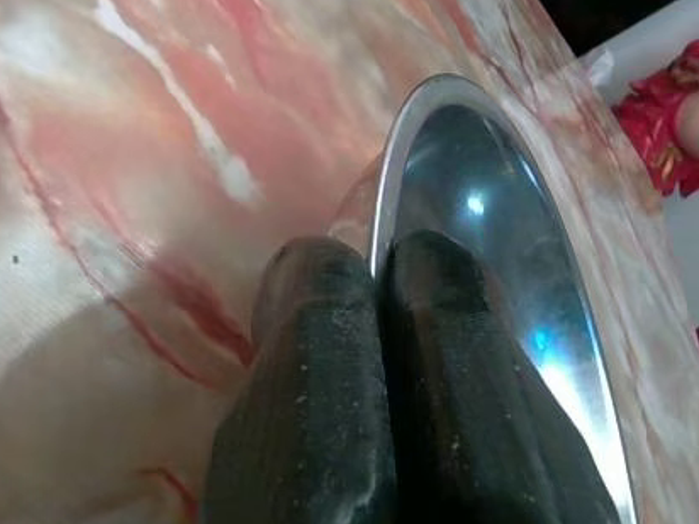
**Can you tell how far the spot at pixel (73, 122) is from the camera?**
approx. 16.3 cm

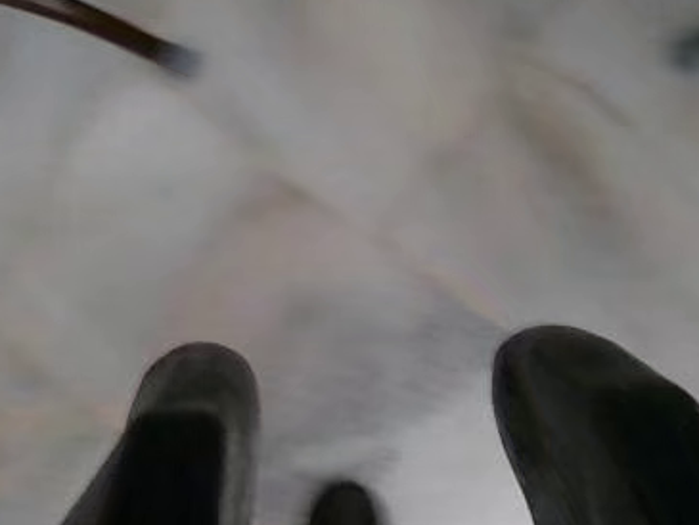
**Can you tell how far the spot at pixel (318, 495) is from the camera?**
approx. 62.2 cm

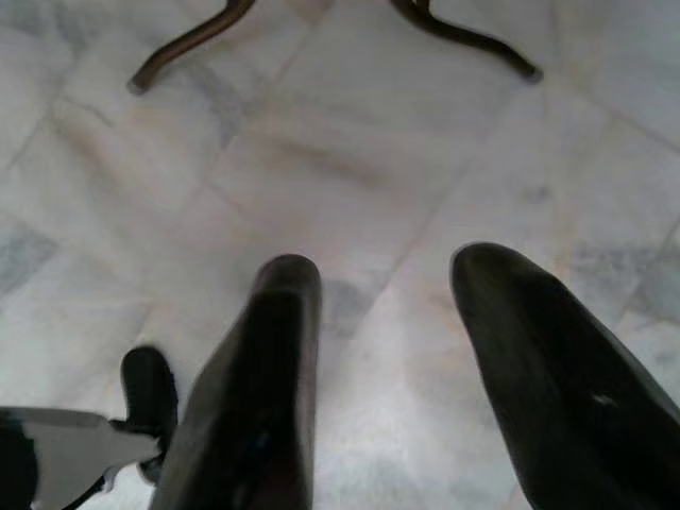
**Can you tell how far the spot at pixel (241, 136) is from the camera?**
approx. 67.6 cm

